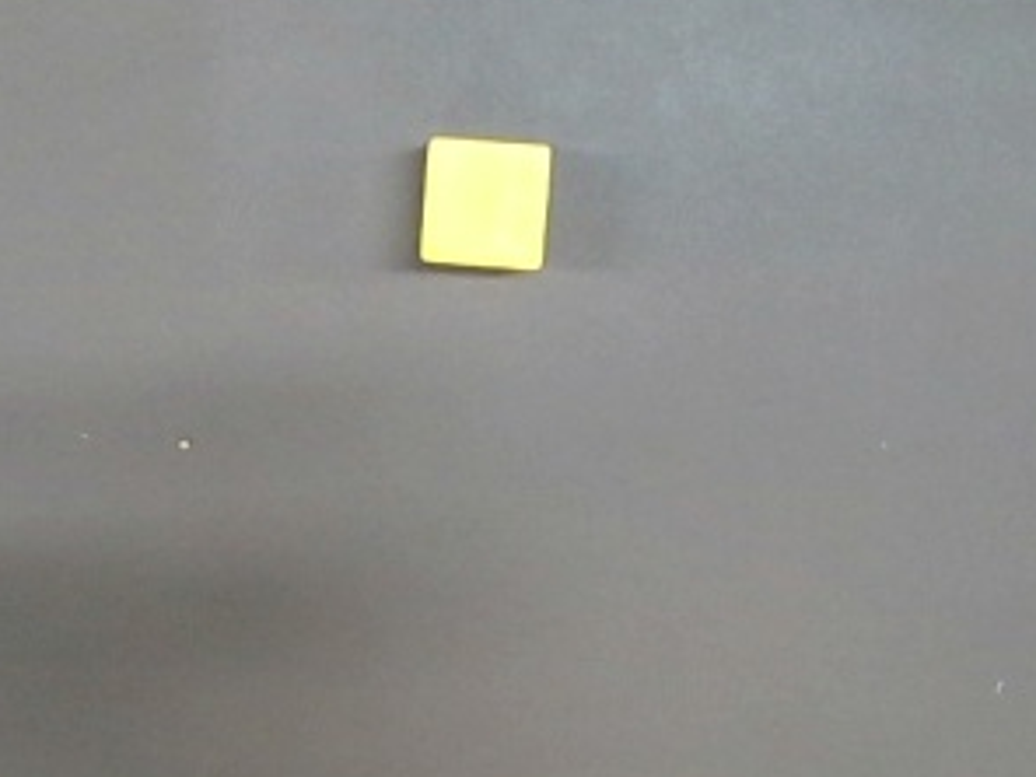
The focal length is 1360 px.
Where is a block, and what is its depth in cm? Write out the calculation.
Location: (491, 204)
Endpoints: (417, 201), (550, 209)
Size in pixels = sqrt((550 - 417)^2 + (209 - 201)^2) = 133 px
Physical size: about 5.4 cm
Distance from the camera = focal length * physical size / size in pixels = 1360 * 5.4 / 133 = 55.2 cm
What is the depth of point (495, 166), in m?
0.546
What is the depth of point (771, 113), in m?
0.579
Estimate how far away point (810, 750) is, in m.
0.634
